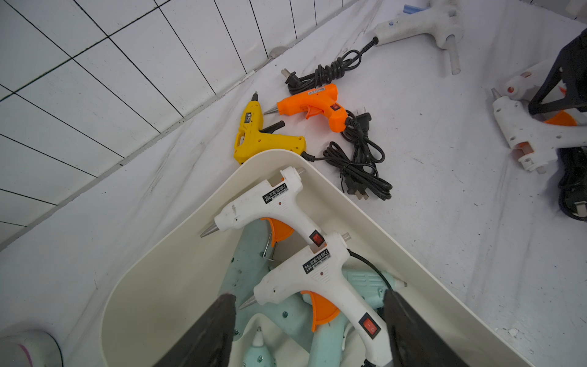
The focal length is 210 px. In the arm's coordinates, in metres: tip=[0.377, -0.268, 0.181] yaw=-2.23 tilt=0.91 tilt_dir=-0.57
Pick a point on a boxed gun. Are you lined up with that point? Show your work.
Boxed gun: at (285, 283)
Spot straight below the gripper: (315, 292)
Gap right in the picture ≈ -0.028 m
Gap up in the picture ≈ 0.007 m
Picture right, in the arm's axes = (cos(yaw), sin(yaw)) = (cos(-2.23), sin(-2.23)) = (-0.612, -0.790)
Picture up, in the arm's axes = (-sin(yaw), cos(yaw)) = (0.790, -0.612)
Move = gap right × picture right + gap up × picture up = -0.028 × (-0.612, -0.790) + 0.007 × (0.790, -0.612) = (0.023, 0.018) m
New position = tip + move = (0.377, -0.268) + (0.023, 0.018) = (0.400, -0.250) m
Length of the move = √(0.023² + 0.018²) = 0.029 m
Lined up (within 0.02 m)? 0.029 ≥ 0.02, so no
